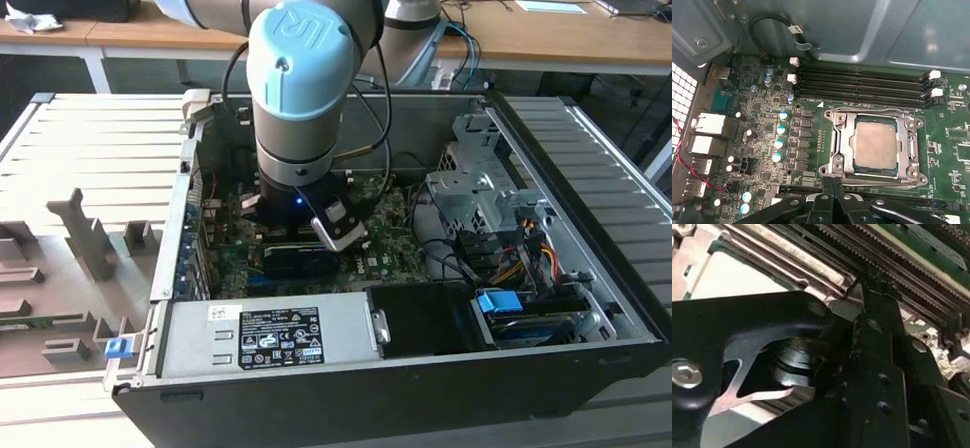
Query: In this picture, how far from the camera is the cover near (734, 232), in metres? Roughly is fine.
Result: 0.15 metres
Query: Along the viewing direction, how far away is the cpu near (734, 272), in metres? Roughly is fine.
Result: 0.16 metres
Query: For this image, determine the depth of the point at (747, 377). Use metres. Roughly is fine.
Result: 0.11 metres
Query: How far is the point at (913, 253) away from the cover near (734, 232), in metres? Roughly is fine.
Result: 0.08 metres
Query: Measure the straight-line distance from the cpu near (734, 272) to the point at (883, 401). Use metres. Roughly is fine.
Result: 0.10 metres
Query: Quick one: the point at (913, 253) nearer the lens than the point at (695, 229)? Answer yes or no.
Result: Yes
